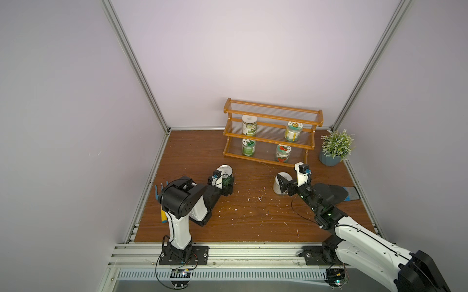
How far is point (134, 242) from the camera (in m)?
0.800
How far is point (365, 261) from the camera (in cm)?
53.9
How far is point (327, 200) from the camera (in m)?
0.579
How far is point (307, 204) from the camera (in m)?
0.671
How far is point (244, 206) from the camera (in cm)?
88.4
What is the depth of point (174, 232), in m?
0.580
